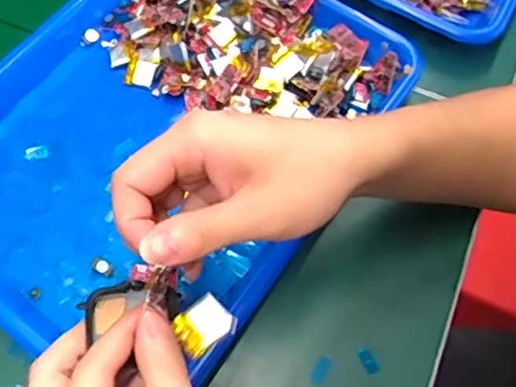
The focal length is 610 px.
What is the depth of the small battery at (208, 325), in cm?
26.0
